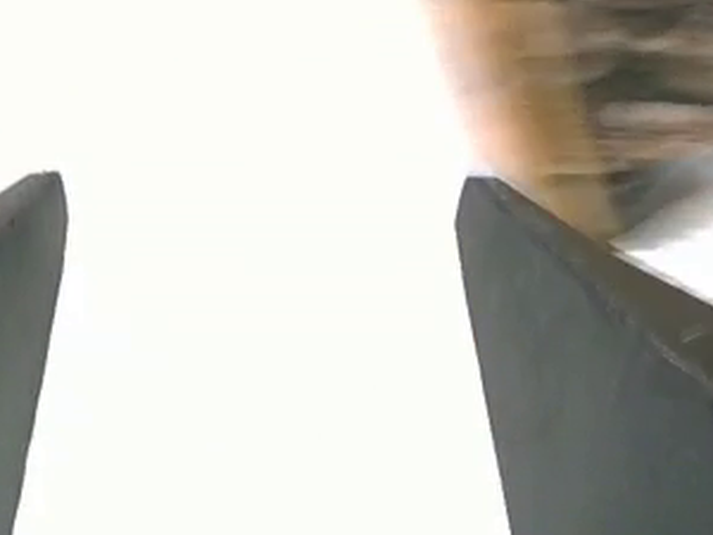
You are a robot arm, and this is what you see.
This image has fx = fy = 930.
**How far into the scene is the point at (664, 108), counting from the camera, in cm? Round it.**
About 36 centimetres.

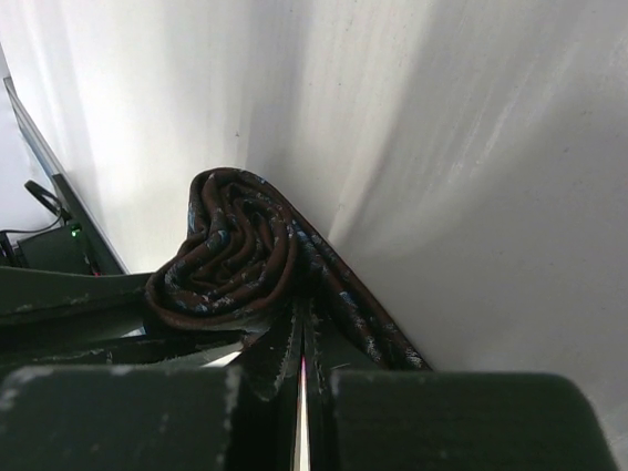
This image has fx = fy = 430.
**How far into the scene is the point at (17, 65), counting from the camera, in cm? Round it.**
About 46 centimetres.

